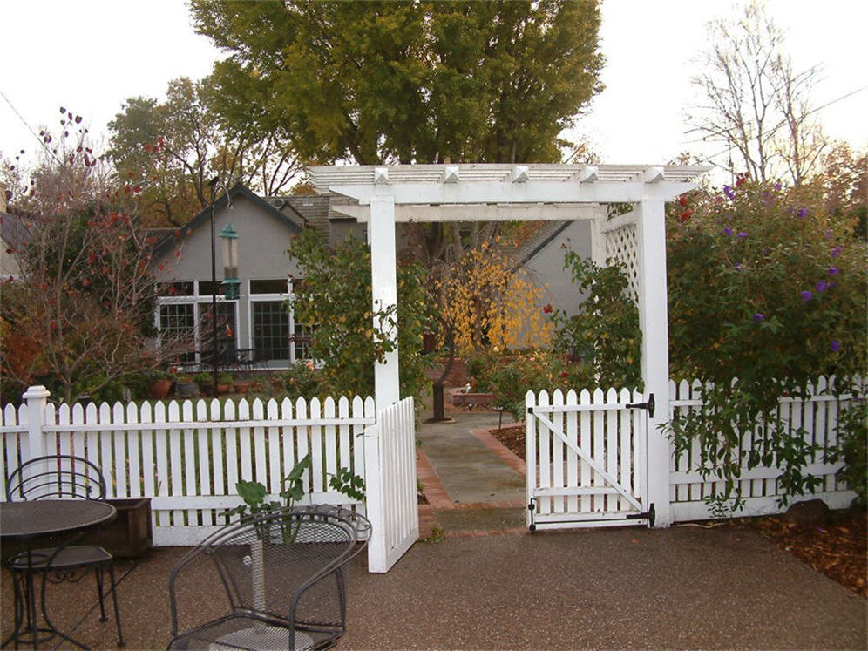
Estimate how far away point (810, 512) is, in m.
5.680
